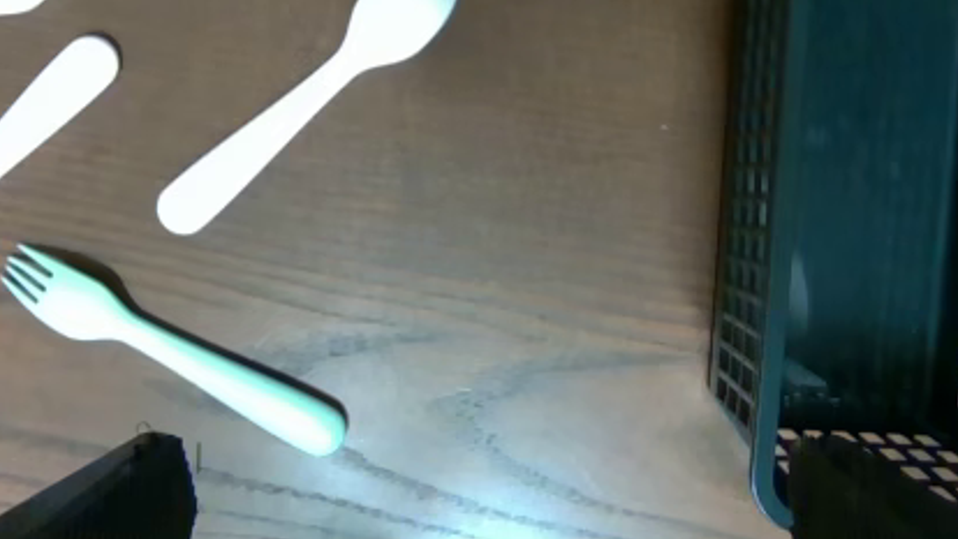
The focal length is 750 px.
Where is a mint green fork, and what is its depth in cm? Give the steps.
Pixel: (70, 301)
Edge pixels: (6, 268), (339, 445)
Span in pixels = √((339 − 6)² + (445 − 268)²) = 377 px
True span ≈ 15.8 cm
Depth = focal length × true span / span in pixels = 750 × 15.8 / 377 = 31.4 cm
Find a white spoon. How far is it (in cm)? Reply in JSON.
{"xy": [406, 3], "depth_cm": 31.3}
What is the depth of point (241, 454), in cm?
32.3
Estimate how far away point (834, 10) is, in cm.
32.4
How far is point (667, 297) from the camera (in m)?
0.33
